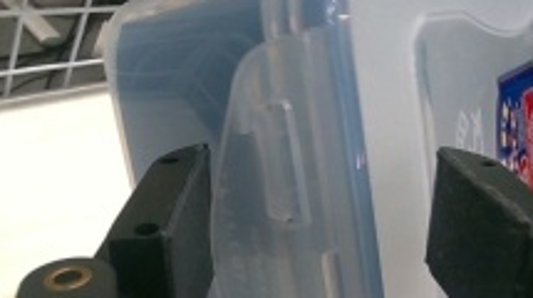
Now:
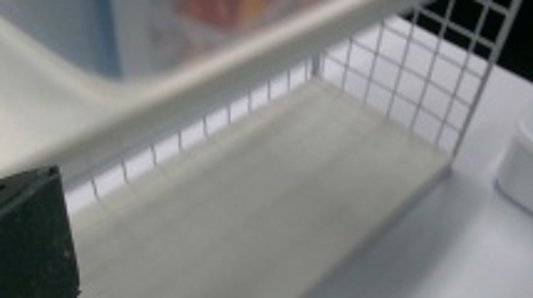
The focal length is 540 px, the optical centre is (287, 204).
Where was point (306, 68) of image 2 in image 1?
hidden
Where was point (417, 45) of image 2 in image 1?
hidden
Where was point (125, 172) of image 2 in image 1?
hidden
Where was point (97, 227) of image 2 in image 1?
out of view
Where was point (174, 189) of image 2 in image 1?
out of view
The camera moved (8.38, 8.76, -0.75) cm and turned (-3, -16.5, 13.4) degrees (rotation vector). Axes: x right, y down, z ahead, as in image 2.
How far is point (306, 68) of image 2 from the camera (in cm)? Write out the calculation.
Match in image 1: hidden, so can't triangulate
Depth ≈ 51.6 cm
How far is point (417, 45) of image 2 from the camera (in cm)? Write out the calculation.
Match in image 1: hidden, so can't triangulate
Depth ≈ 59.0 cm
